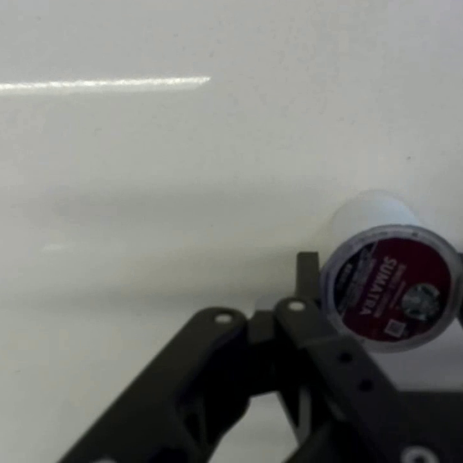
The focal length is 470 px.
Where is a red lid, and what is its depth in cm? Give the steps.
Pixel: (382, 306)
Edge pixels: (334, 249), (451, 322)
Apparent span = sqrt((451 - 334)^2 + (322 - 249)^2) = 138 px
Actual span ≈ 4.9 cm
Depth = focal length * actual span / apparent span = 470 * 4.9 / 138 = 16.7 cm
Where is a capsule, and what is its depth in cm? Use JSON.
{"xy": [389, 277], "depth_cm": 15.9}
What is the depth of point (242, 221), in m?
0.205
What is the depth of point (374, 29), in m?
0.172
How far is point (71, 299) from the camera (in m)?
0.225
